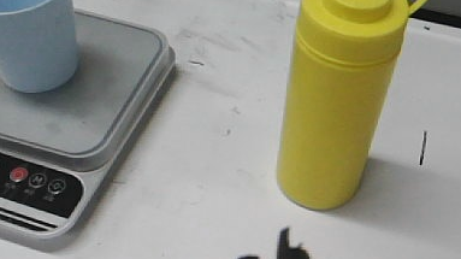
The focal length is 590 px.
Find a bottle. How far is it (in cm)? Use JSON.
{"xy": [354, 12], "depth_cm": 31.4}
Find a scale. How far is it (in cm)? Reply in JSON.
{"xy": [4, 162], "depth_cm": 41.7}
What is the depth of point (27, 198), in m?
0.400
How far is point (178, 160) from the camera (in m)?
0.456
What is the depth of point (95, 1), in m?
0.578
